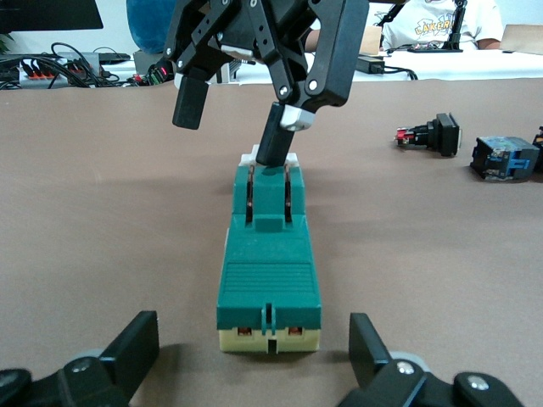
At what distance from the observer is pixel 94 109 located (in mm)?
522

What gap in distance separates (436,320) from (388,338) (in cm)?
2.9

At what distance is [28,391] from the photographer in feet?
0.33

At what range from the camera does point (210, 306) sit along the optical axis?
0.563 ft

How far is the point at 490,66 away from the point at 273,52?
0.98m

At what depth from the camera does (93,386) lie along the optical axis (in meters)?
0.10

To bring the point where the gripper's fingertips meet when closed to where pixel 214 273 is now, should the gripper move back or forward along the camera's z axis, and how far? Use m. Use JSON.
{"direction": "forward", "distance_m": 0.029}

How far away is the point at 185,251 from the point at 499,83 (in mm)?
764

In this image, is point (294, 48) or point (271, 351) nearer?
point (271, 351)

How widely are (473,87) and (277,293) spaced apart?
704 mm

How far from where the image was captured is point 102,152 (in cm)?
36.5

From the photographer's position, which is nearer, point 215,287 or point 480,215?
point 215,287

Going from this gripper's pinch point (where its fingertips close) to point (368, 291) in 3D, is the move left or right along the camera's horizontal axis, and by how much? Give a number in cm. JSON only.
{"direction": "right", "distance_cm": 6.2}

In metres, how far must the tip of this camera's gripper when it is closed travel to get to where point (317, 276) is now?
0.05

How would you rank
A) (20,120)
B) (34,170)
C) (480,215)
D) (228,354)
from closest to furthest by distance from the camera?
(228,354) < (480,215) < (34,170) < (20,120)

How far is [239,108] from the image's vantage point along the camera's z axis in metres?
0.52

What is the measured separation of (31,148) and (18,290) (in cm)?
26.1

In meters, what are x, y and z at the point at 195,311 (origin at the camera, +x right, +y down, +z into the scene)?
(-0.040, 0.054, 0.168)

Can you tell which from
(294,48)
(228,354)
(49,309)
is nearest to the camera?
(228,354)

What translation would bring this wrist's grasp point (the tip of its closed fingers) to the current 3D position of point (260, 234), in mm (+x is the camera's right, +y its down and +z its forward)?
(3, -48, 10)

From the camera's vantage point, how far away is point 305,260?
156 millimetres

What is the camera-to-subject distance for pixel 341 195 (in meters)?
0.27

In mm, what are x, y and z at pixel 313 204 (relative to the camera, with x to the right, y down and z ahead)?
(31, -2, 261)

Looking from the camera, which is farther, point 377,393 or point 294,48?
point 294,48

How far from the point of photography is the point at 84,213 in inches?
9.92

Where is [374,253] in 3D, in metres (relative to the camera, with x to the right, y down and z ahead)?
(0.064, 0.029, 0.208)

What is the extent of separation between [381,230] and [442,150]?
172 millimetres
